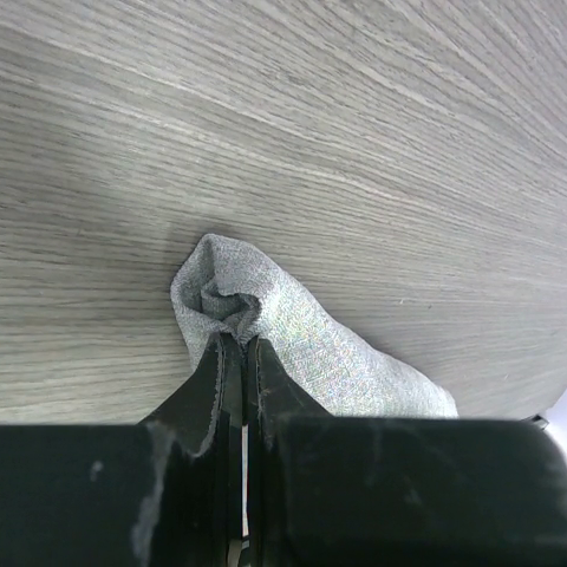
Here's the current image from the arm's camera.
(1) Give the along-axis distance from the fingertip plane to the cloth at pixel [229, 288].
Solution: 1.2 centimetres
